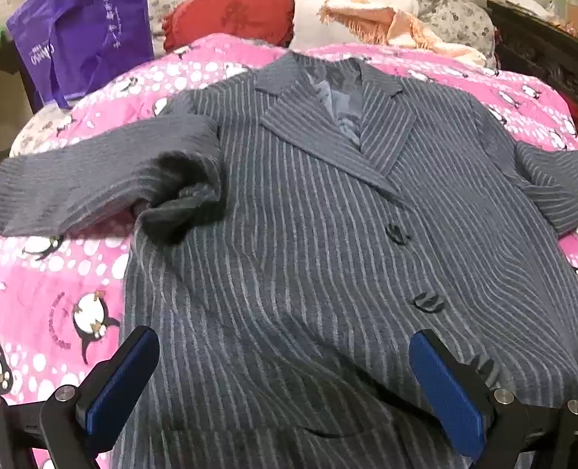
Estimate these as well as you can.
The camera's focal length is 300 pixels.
**Report the depth value at the spot at (404, 102).
(A) 59.9 centimetres (B) 33.6 centimetres**
(B) 33.6 centimetres

**Report the depth value at the spot at (466, 140).
(A) 19.8 centimetres (B) 48.3 centimetres (C) 30.9 centimetres**
(C) 30.9 centimetres

**Report the depth value at the spot at (210, 299).
(A) 18.5 centimetres (B) 9.9 centimetres**
(A) 18.5 centimetres

**Report the depth value at the spot at (463, 336).
(A) 15.0 centimetres (B) 7.4 centimetres (C) 30.3 centimetres**
(A) 15.0 centimetres

**Report the depth value at the spot at (92, 451).
(A) 2.3 centimetres (B) 4.8 centimetres**
(B) 4.8 centimetres

**Report the depth value at the spot at (468, 194).
(A) 58.4 centimetres (B) 26.9 centimetres (C) 12.4 centimetres**
(B) 26.9 centimetres

